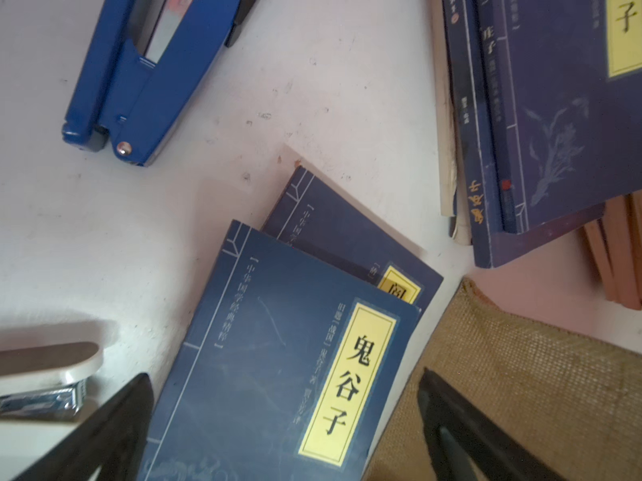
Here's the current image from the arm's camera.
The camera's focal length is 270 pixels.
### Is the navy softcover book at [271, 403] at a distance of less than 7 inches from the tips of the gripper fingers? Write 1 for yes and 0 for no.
1

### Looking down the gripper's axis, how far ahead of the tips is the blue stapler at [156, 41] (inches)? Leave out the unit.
3.5

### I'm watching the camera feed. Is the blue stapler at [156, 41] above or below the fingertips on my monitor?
above

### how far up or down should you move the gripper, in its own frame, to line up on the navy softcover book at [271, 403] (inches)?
down: 2.6

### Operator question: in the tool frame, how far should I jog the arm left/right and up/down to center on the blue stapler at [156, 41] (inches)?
left: 2.3, up: 4.2

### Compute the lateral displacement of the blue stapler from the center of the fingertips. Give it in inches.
left: 2.3

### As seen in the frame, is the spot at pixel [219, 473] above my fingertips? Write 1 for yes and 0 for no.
0

